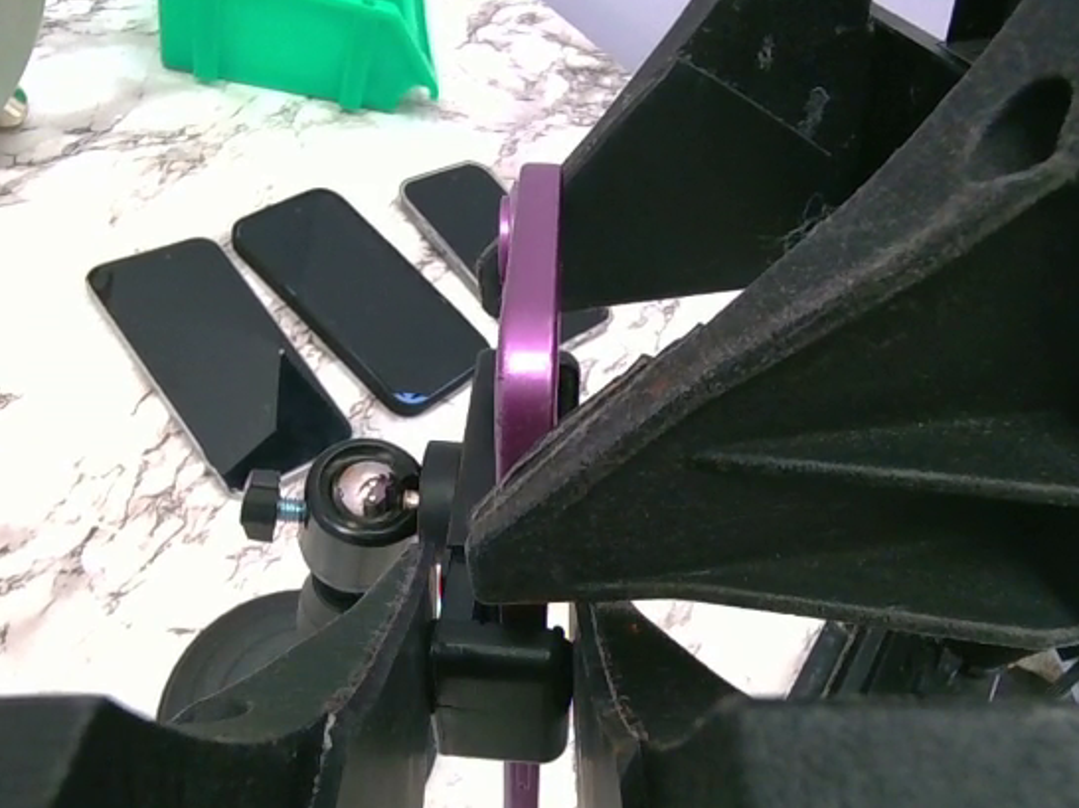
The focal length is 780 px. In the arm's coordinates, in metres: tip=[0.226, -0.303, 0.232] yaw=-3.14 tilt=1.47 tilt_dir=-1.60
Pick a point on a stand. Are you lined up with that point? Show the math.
Stand: pixel (495, 684)
Where the gripper would land, going straight down: (505, 564)
Error right in the image ~ -0.004 m
Error up in the image ~ -0.027 m
Image right, in the arm's axes = (cos(yaw), sin(yaw)) = (cos(-3.14), sin(-3.14)) = (-1.000, -0.002)
Image up, in the arm's axes = (-sin(yaw), cos(yaw)) = (0.002, -1.000)
Move = error right * image right + error up * image up = -0.004 * (-1.000, -0.002) + (-0.027) * (0.002, -1.000) = (0.004, 0.027) m
Goal = tip + move = (0.226, -0.303) + (0.004, 0.027) = (0.230, -0.276) m
Distance to move = sqrt(0.004**2 + 0.027**2) = 0.027 m
Lined up (within 0.02 m)? 0.027 >= 0.02, so no
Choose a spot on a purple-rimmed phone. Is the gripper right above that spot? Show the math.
Purple-rimmed phone: pixel (530, 358)
Where the gripper would land, going straight down: (505, 564)
Error right in the image ~ -0.015 m (measured in the arm's xy plane; from this camera angle, the point appears right of the landing spot)
Error up in the image ~ -0.001 m
Image right, in the arm's axes = (cos(yaw), sin(yaw)) = (cos(-3.14), sin(-3.14)) = (-1.000, -0.002)
Image up, in the arm's axes = (-sin(yaw), cos(yaw)) = (0.002, -1.000)
Move = error right * image right + error up * image up = -0.015 * (-1.000, -0.002) + (-0.001) * (0.002, -1.000) = (0.015, 0.001) m
Goal = tip + move = (0.226, -0.303) + (0.015, 0.001) = (0.241, -0.302) m
Distance to move = sqrt(0.015**2 + 0.001**2) = 0.015 m
Lined up (within 0.02 m)? 0.015 < 0.02, so yes
